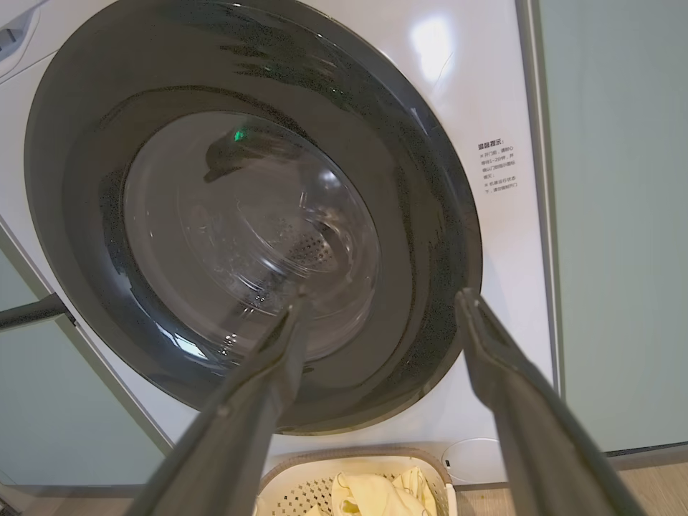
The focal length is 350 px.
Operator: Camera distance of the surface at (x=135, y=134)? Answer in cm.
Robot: 36.5
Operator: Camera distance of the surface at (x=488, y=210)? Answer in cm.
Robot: 31.3
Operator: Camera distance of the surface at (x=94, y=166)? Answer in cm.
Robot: 38.1
